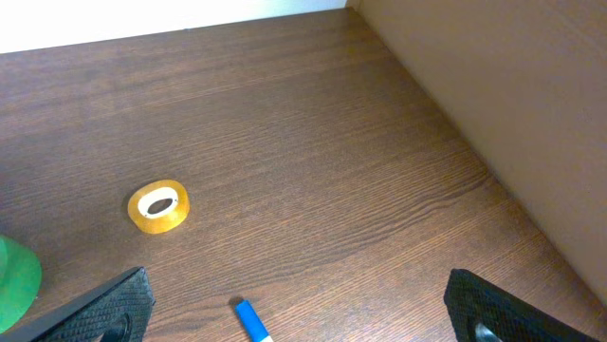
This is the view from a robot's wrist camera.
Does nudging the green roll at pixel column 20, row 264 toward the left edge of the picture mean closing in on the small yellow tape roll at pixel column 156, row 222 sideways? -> no
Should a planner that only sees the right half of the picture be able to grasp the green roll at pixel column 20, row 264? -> no
